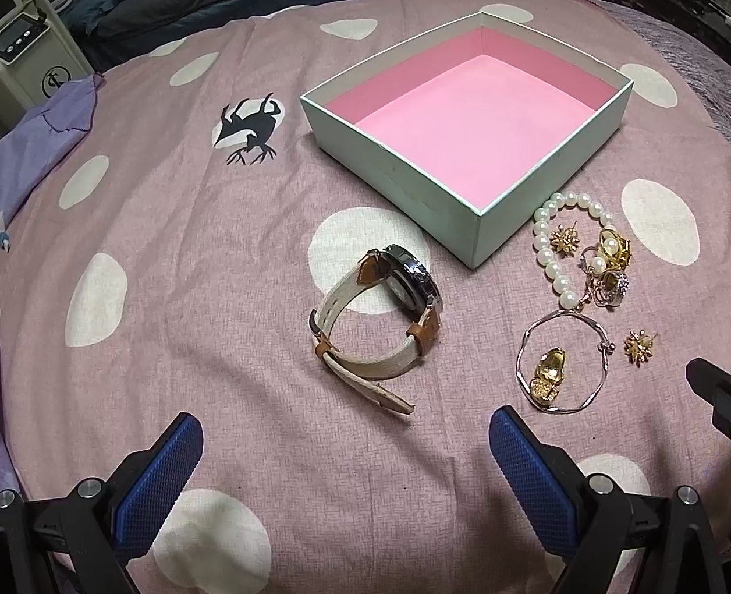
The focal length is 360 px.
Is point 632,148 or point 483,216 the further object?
point 632,148

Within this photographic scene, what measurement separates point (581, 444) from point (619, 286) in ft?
0.270

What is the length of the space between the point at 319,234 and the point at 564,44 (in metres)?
0.246

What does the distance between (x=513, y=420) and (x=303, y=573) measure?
122 millimetres

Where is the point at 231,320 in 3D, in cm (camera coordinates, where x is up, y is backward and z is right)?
(-1.2, -18.6, -7.4)

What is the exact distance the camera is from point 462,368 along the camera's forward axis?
0.539 ft

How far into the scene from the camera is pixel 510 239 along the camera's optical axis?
19.1 cm

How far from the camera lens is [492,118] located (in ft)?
0.768

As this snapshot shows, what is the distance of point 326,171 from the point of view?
230 millimetres

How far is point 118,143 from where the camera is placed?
0.292 meters

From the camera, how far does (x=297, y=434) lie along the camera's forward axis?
15.7 cm

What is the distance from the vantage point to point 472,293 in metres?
0.180

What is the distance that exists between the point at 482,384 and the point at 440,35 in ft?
0.871

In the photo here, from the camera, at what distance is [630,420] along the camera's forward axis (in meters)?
0.135

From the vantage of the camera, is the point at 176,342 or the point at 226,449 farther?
the point at 176,342

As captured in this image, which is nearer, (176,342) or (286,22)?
(176,342)

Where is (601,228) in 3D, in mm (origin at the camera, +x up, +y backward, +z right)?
(43, -182, 146)

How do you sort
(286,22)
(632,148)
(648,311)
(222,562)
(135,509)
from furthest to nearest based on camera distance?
(286,22) > (632,148) > (648,311) > (222,562) > (135,509)

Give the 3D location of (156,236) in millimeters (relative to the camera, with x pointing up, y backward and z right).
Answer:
(45, -221, -148)

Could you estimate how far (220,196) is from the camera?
0.230 metres

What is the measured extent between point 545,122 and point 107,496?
316mm

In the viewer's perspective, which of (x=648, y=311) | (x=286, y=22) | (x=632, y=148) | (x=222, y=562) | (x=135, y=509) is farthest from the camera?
(x=286, y=22)

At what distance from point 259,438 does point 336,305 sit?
3.02 inches
